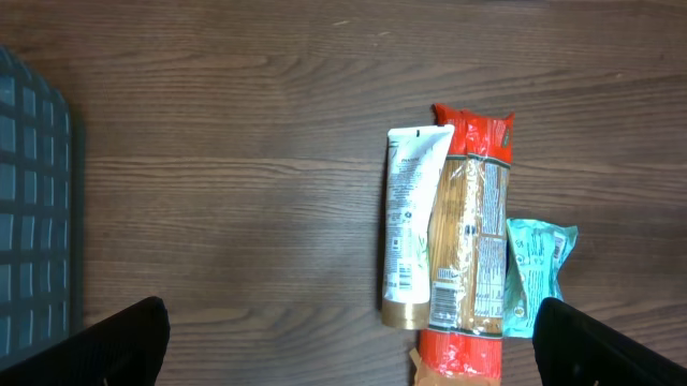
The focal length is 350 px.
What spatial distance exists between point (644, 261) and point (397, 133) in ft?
1.101

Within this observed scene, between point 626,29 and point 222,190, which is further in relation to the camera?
point 626,29

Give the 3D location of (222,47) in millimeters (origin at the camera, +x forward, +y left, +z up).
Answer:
(400, 142, 169)

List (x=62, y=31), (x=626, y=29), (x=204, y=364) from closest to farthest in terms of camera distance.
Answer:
(x=204, y=364), (x=62, y=31), (x=626, y=29)

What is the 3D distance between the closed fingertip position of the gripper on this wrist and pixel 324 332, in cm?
30.2

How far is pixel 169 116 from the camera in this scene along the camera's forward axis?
38.5 centimetres

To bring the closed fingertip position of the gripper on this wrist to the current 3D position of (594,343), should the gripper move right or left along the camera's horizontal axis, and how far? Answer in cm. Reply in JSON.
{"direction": "right", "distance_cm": 4.8}

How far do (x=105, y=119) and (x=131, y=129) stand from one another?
0.098 ft

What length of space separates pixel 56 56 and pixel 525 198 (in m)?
0.556

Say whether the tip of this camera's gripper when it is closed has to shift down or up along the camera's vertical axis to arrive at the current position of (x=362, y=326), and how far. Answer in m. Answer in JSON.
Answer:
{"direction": "down", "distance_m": 0.110}

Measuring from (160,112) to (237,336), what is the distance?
259 mm

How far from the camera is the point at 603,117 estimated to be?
1.419 feet

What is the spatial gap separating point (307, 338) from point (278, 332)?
0.031 metres

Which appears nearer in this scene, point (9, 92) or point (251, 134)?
point (9, 92)

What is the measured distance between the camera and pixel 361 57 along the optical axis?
413 mm

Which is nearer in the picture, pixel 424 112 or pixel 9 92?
pixel 9 92

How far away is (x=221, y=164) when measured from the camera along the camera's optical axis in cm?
38.4

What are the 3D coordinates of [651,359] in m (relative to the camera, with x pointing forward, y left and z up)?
(0.061, -0.054, -0.029)

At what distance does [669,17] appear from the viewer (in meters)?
0.459

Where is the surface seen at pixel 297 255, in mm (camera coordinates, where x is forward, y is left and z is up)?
(380, 52, -67)

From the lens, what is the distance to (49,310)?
30.4cm

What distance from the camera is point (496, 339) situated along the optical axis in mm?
349

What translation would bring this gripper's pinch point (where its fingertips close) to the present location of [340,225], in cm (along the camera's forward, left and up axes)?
(29.2, 0.5, -0.1)

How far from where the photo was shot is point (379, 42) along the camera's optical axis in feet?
1.370

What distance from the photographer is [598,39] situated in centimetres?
44.6

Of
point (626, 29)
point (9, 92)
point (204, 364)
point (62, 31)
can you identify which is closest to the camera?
point (9, 92)

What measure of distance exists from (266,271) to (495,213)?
0.251 m
